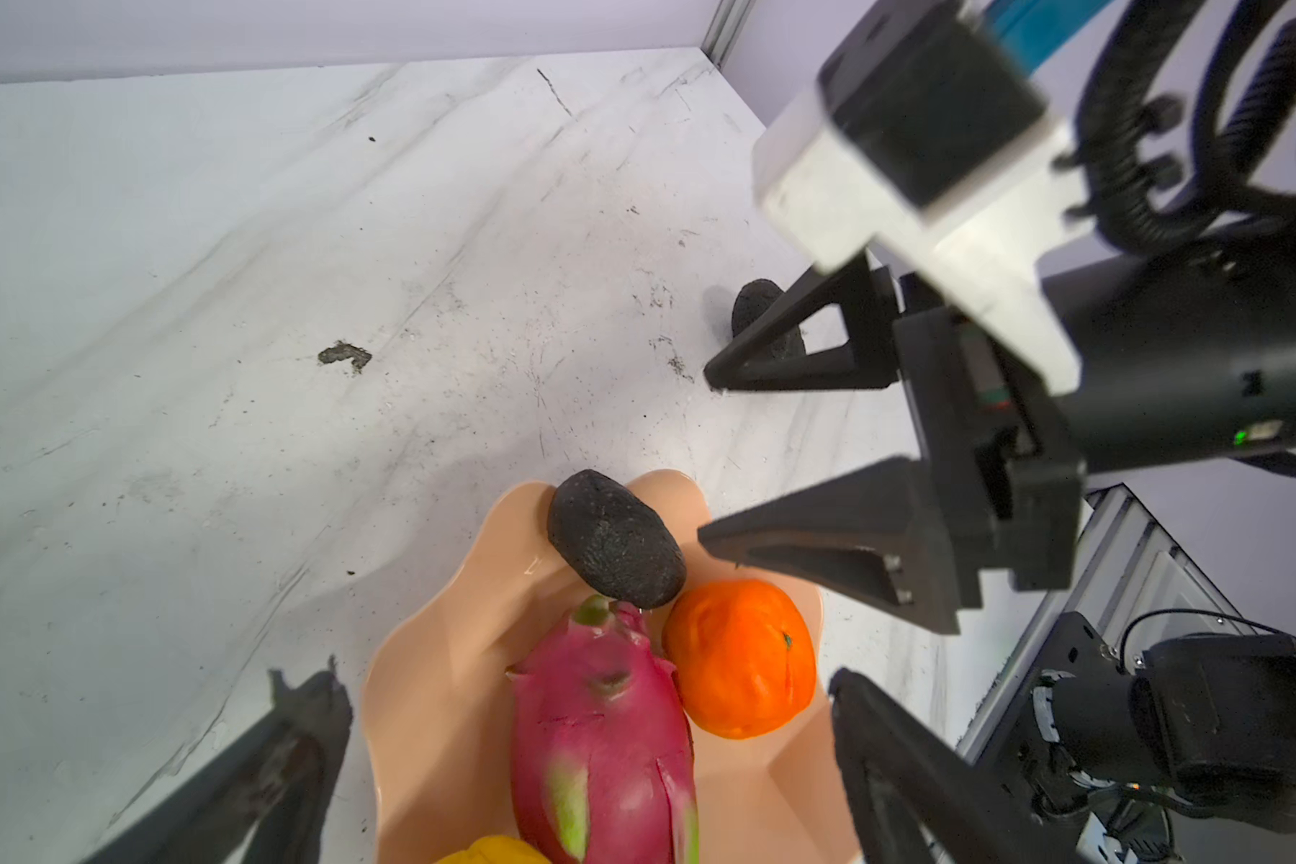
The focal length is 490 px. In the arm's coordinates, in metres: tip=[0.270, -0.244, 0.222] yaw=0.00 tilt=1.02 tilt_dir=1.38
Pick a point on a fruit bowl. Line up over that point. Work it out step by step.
Fruit bowl: pixel (435, 697)
Going straight down, the gripper lands at: (487, 723)
Gap right in the picture ~ -0.027 m
Gap up in the picture ~ 0.010 m
Picture right, in the arm's axes = (cos(yaw), sin(yaw)) = (cos(0.00), sin(0.00)) = (1.000, 0.000)
Picture up, in the arm's axes = (-sin(yaw), cos(yaw)) = (0.000, 1.000)
Move = gap right * picture right + gap up * picture up = -0.027 * (1.000, 0.000) + 0.010 * (0.000, 1.000) = (-0.027, 0.010) m
Target = tip + move = (0.270, -0.244) + (-0.027, 0.010) = (0.243, -0.234) m
Length of the move = sqrt((-0.027)**2 + 0.010**2) = 0.029 m
Already lined up (within 0.02 m)? 0.029 >= 0.02, so no
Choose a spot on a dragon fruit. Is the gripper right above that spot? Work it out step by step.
Dragon fruit: pixel (603, 790)
Going straight down, the gripper lands at: (487, 723)
Gap right in the picture ~ 0.039 m
Gap up in the picture ~ -0.022 m
Picture right, in the arm's axes = (cos(yaw), sin(yaw)) = (cos(0.00), sin(0.00)) = (1.000, 0.000)
Picture up, in the arm's axes = (-sin(yaw), cos(yaw)) = (0.000, 1.000)
Move = gap right * picture right + gap up * picture up = 0.039 * (1.000, 0.000) + (-0.022) * (0.000, 1.000) = (0.039, -0.022) m
Target = tip + move = (0.270, -0.244) + (0.039, -0.022) = (0.309, -0.266) m
Length of the move = sqrt(0.039**2 + (-0.022)**2) = 0.045 m
Lined up (within 0.02 m)? 0.045 >= 0.02, so no
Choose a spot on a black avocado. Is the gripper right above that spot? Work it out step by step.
Black avocado: pixel (608, 532)
Going straight down, the gripper lands at: (487, 723)
Gap right in the picture ~ 0.042 m
Gap up in the picture ~ 0.074 m
Picture right, in the arm's axes = (cos(yaw), sin(yaw)) = (cos(0.00), sin(0.00)) = (1.000, 0.000)
Picture up, in the arm's axes = (-sin(yaw), cos(yaw)) = (0.000, 1.000)
Move = gap right * picture right + gap up * picture up = 0.042 * (1.000, 0.000) + 0.074 * (0.000, 1.000) = (0.042, 0.074) m
Target = tip + move = (0.270, -0.244) + (0.042, 0.074) = (0.312, -0.170) m
Length of the move = sqrt(0.042**2 + 0.074**2) = 0.085 m
Lined up (within 0.02 m)? 0.085 >= 0.02, so no
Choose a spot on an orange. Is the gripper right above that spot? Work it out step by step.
Orange: pixel (737, 640)
Going straight down, the gripper lands at: (487, 723)
Gap right in the picture ~ 0.105 m
Gap up in the picture ~ 0.030 m
Picture right, in the arm's axes = (cos(yaw), sin(yaw)) = (cos(0.00), sin(0.00)) = (1.000, 0.000)
Picture up, in the arm's axes = (-sin(yaw), cos(yaw)) = (0.000, 1.000)
Move = gap right * picture right + gap up * picture up = 0.105 * (1.000, 0.000) + 0.030 * (0.000, 1.000) = (0.105, 0.030) m
Target = tip + move = (0.270, -0.244) + (0.105, 0.030) = (0.375, -0.214) m
Length of the move = sqrt(0.105**2 + 0.030**2) = 0.109 m
Lined up (within 0.02 m)? 0.109 >= 0.02, so no
